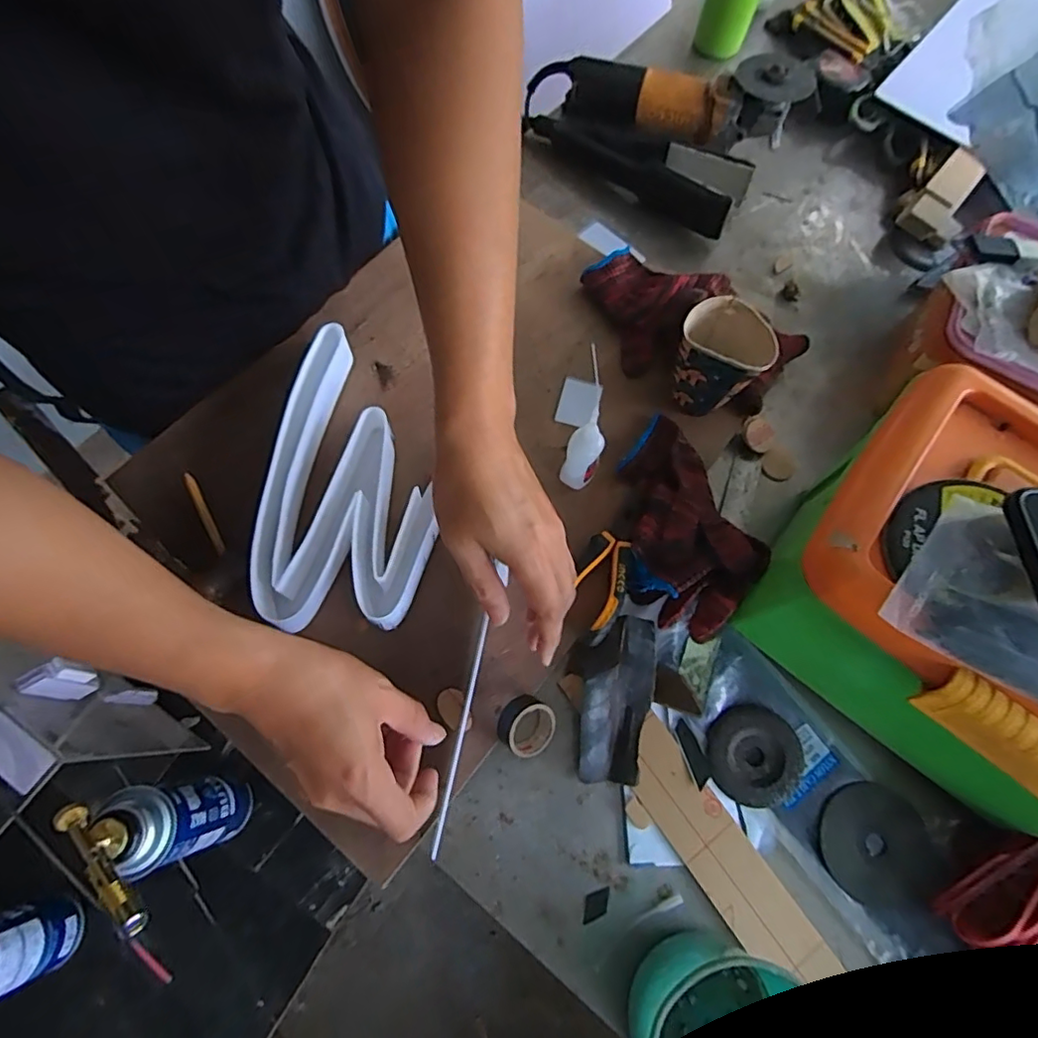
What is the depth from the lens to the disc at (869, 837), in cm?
45.3
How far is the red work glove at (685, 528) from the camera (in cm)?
49.9
